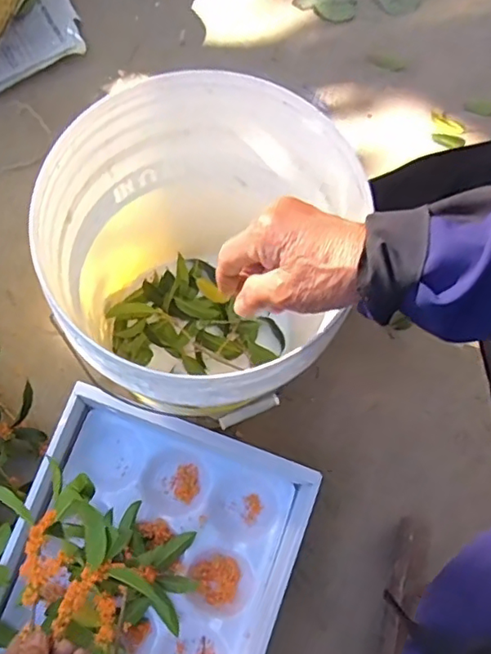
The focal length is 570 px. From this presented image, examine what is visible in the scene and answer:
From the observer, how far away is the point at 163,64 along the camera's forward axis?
109.4cm

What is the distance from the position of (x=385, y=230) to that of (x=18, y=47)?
95.2 centimetres

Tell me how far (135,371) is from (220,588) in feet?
1.358

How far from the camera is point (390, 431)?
0.857 meters

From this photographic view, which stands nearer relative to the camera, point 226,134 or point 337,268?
point 337,268

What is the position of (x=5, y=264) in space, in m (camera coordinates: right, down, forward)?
(-0.395, -0.099, 0.906)

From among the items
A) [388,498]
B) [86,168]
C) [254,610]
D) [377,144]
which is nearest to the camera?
[86,168]

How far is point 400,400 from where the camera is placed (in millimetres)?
863

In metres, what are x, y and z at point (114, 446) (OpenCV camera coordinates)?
(-0.189, 0.174, 0.787)

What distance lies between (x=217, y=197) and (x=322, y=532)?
0.482 meters

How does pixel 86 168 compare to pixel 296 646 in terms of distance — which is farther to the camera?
pixel 296 646

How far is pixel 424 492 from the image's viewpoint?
32.72 inches

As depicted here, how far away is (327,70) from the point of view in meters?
1.091

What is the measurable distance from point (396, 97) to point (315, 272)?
810 mm

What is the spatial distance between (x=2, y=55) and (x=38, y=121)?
0.172 m

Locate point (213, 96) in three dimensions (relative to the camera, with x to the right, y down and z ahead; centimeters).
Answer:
(-3.6, -22.8, 60.0)

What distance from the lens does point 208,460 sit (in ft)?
2.598

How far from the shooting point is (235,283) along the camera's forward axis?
461 millimetres

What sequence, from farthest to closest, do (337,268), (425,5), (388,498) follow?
(425,5)
(388,498)
(337,268)

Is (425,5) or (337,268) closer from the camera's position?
(337,268)

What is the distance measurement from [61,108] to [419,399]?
77.2cm

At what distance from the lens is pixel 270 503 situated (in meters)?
0.777

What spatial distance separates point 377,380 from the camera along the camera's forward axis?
864mm
